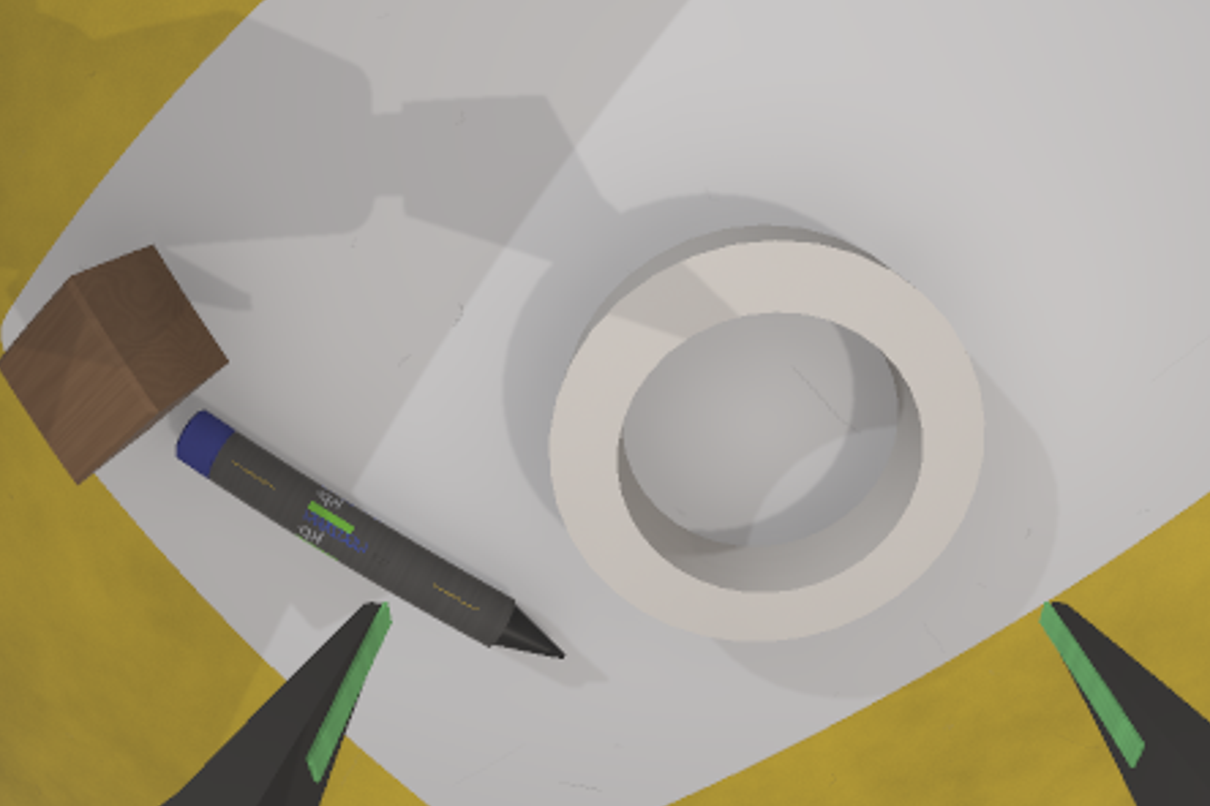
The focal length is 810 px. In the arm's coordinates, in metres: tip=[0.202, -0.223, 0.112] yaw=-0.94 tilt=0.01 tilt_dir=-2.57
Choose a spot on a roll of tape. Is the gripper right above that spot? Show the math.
Roll of tape: pixel (824, 559)
Going straight down, the gripper lands at: (700, 400)
Offset right in the image ≈ 0.035 m
Offset up in the image ≈ -0.040 m
Image right, in the arm's axes = (cos(yaw), sin(yaw)) = (cos(-0.94), sin(-0.94)) = (0.590, -0.808)
Image up, in the arm's axes = (-sin(yaw), cos(yaw)) = (0.808, 0.590)
Move = offset right × image right + offset up × image up = 0.035 × (0.590, -0.808) + (-0.040) × (0.808, 0.590) = (-0.012, -0.052) m
New position = tip + move = (0.202, -0.223) + (-0.012, -0.052) = (0.190, -0.275) m
Length of the move = √((-0.012)² + (-0.052)²) = 0.053 m
Lined up (within 0.02 m)? 0.053 ≥ 0.02, so no
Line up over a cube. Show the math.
Cube: pixel (110, 358)
Going straight down, the gripper lands at: (700, 400)
Offset right in the image ≈ -0.146 m
Offset up in the image ≈ 0.026 m
Image right, in the arm's axes = (cos(yaw), sin(yaw)) = (cos(-0.94), sin(-0.94)) = (0.590, -0.808)
Image up, in the arm's axes = (-sin(yaw), cos(yaw)) = (0.808, 0.590)
Move = offset right × image right + offset up × image up = -0.146 × (0.590, -0.808) + 0.026 × (0.808, 0.590) = (-0.065, 0.133) m
New position = tip + move = (0.202, -0.223) + (-0.065, 0.133) = (0.137, -0.090) m
Length of the move = √((-0.065)² + 0.133²) = 0.148 m
Lined up before the move (within 0.02 m)? 0.148 ≥ 0.02, so no
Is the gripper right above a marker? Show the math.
Marker: pixel (358, 537)
Going straight down, the gripper lands at: (700, 400)
Offset right in the image ≈ -0.096 m
Offset up in the image ≈ -0.036 m
Image right, in the arm's axes = (cos(yaw), sin(yaw)) = (cos(-0.94), sin(-0.94)) = (0.590, -0.808)
Image up, in the arm's axes = (-sin(yaw), cos(yaw)) = (0.808, 0.590)
Move = offset right × image right + offset up × image up = -0.096 × (0.590, -0.808) + (-0.036) × (0.808, 0.590) = (-0.086, 0.056) m
New position = tip + move = (0.202, -0.223) + (-0.086, 0.056) = (0.116, -0.167) m
Length of the move = √((-0.086)² + 0.056²) = 0.103 m
Lined up (within 0.02 m)? 0.103 ≥ 0.02, so no
